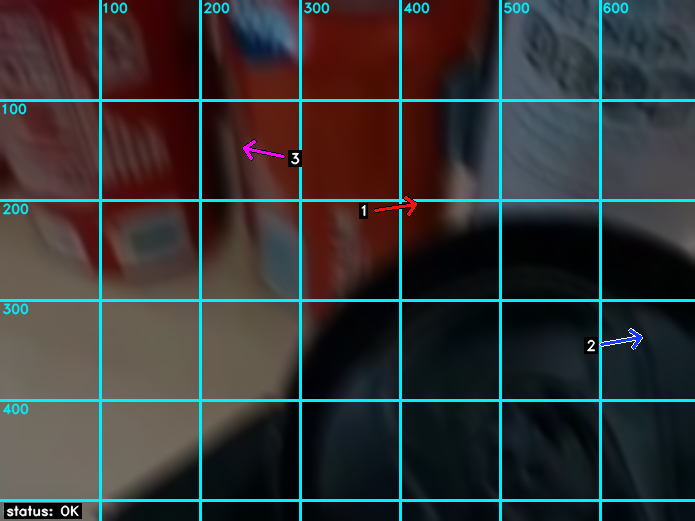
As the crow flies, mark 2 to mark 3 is 0.157m.
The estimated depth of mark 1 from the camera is 0.230m.
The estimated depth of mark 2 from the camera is 0.089m.
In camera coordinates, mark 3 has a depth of 0.230m.
